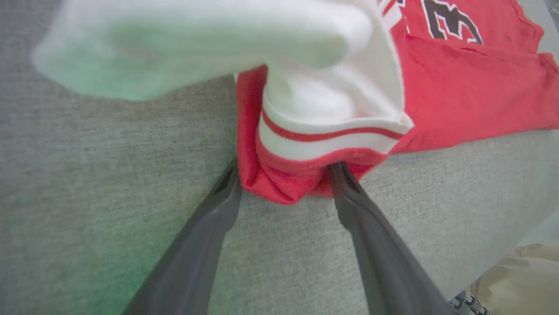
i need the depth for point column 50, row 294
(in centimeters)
6.2cm.
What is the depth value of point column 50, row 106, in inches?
2.7in.
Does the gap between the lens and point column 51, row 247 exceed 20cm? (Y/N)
N.
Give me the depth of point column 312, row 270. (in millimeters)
94mm.
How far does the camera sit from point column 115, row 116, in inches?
2.9in.
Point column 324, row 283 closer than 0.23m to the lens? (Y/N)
Y.
